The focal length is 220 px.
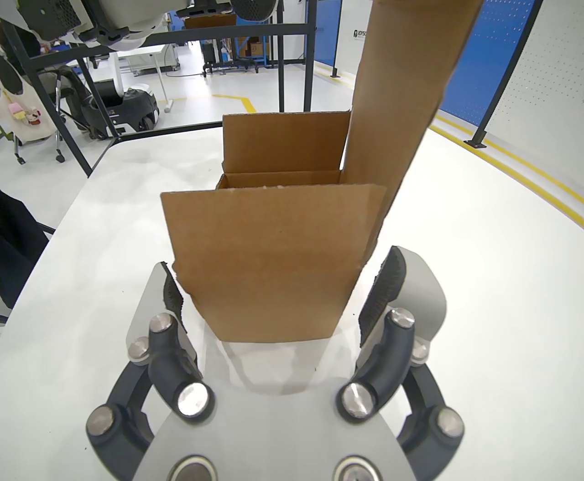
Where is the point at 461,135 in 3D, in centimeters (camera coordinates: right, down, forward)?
(164.4, -100.3, 191.5)

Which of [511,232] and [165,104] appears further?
[165,104]

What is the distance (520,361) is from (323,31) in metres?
4.769

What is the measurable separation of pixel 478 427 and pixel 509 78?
2394 millimetres

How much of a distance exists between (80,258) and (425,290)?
0.917ft

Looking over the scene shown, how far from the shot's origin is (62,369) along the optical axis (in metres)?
0.144

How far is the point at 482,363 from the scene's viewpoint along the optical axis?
13.8cm

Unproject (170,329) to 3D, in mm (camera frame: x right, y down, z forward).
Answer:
(-39, 30, 78)

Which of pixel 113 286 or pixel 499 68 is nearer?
pixel 113 286

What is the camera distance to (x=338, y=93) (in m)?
2.818

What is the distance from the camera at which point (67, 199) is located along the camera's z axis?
1.338 m

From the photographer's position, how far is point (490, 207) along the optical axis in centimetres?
24.7

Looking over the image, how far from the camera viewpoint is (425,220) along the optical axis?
234mm

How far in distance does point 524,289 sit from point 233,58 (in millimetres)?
4988

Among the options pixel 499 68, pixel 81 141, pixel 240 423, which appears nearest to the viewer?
pixel 240 423

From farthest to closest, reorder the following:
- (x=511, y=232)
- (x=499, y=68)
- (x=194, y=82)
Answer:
(x=194, y=82) > (x=499, y=68) > (x=511, y=232)

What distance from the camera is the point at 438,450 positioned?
5.7 centimetres

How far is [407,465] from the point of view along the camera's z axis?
5.0 centimetres

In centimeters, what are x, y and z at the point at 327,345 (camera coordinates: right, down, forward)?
(3.0, 6.9, 15.1)

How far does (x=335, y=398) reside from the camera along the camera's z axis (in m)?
0.058

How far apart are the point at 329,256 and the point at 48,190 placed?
2.094 metres

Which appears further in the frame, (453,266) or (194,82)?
(194,82)

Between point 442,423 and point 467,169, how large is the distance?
367 mm
